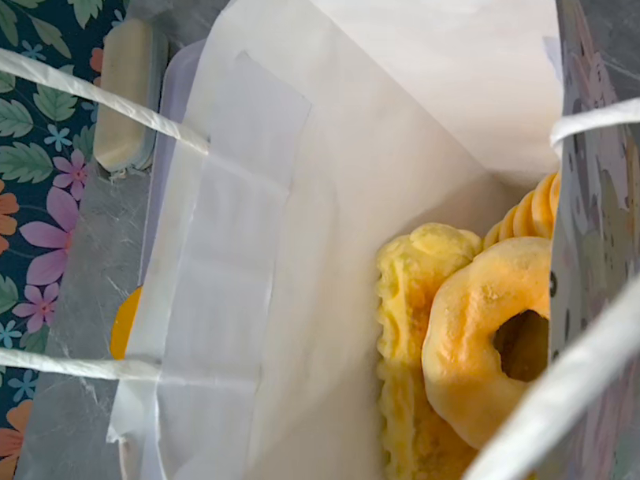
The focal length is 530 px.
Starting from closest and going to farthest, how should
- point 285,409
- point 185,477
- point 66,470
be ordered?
point 185,477
point 285,409
point 66,470

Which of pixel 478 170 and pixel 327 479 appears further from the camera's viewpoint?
pixel 478 170

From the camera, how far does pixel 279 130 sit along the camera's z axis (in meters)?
0.236

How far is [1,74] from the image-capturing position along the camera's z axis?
0.824 m

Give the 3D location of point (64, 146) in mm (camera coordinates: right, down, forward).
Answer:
(-332, -118, 875)

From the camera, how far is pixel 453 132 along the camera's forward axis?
0.299 m

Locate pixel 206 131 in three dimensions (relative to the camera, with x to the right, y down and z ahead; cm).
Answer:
(-3.7, -3.7, 21.5)

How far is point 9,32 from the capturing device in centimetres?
83.4

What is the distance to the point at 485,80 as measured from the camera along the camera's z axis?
226 millimetres

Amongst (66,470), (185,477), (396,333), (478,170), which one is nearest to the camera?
(185,477)

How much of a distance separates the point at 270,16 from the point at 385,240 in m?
0.121

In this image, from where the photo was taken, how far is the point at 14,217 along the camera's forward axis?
2.723 feet

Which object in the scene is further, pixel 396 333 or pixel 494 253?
pixel 396 333

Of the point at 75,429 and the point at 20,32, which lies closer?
the point at 75,429

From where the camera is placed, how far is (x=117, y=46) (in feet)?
2.431

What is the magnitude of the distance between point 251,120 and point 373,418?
15.6 centimetres

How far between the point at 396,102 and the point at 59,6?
2.464 feet

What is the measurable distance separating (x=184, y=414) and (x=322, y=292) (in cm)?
8.1

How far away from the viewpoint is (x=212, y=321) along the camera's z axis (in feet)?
0.716

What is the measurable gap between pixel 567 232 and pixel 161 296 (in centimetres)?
14.2

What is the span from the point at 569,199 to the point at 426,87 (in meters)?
0.148

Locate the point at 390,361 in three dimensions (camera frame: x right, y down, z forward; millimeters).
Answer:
(38, 60, 277)

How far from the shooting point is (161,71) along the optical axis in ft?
2.401
